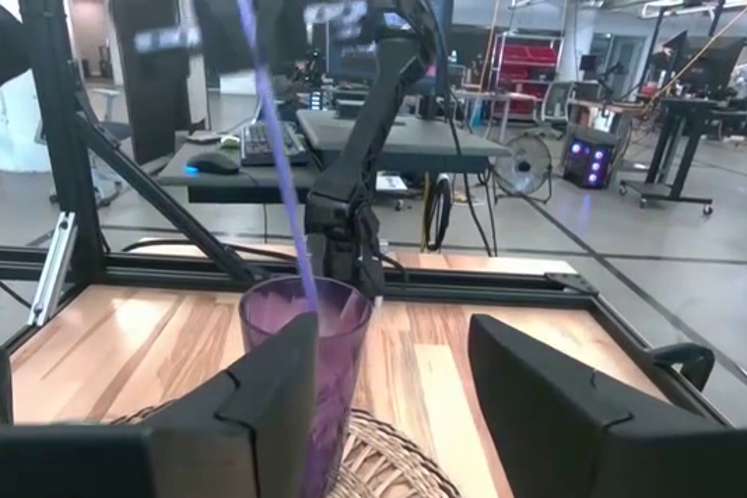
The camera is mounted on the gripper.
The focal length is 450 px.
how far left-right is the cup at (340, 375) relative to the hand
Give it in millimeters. left: 19 mm
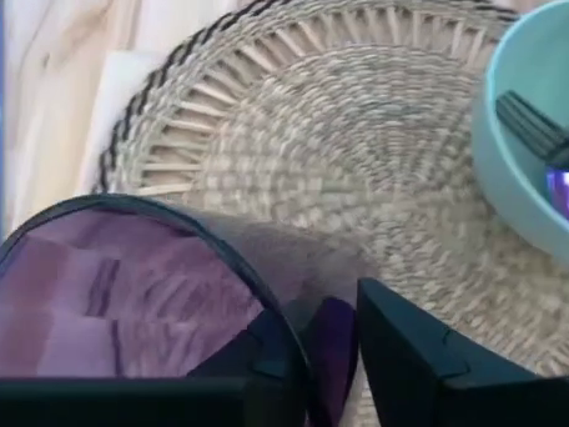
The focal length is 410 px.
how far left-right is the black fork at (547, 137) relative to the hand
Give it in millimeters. right: 133 mm
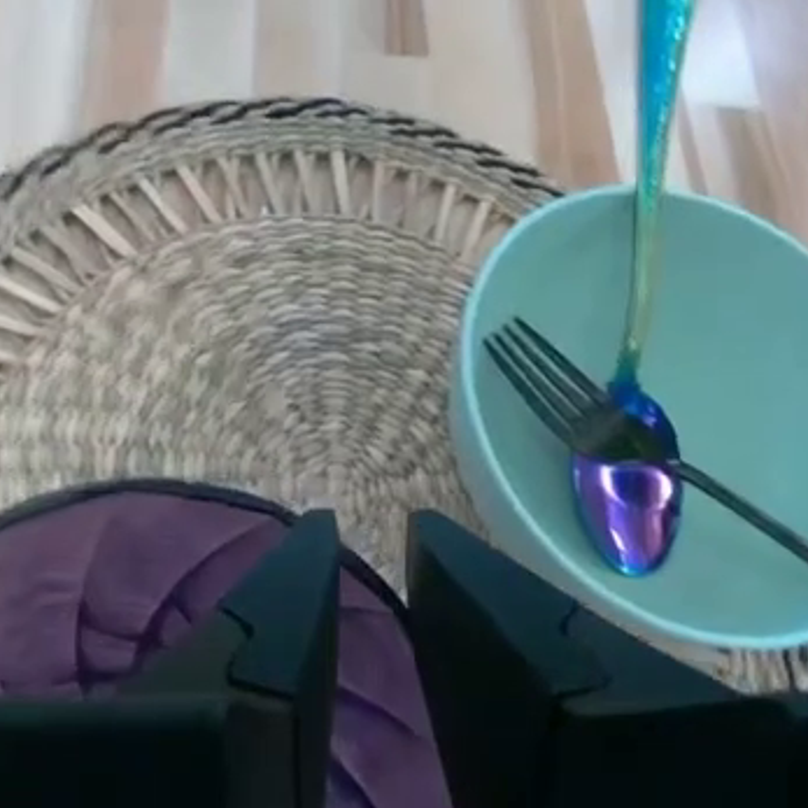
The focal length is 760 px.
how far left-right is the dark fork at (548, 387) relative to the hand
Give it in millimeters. right: 76 mm
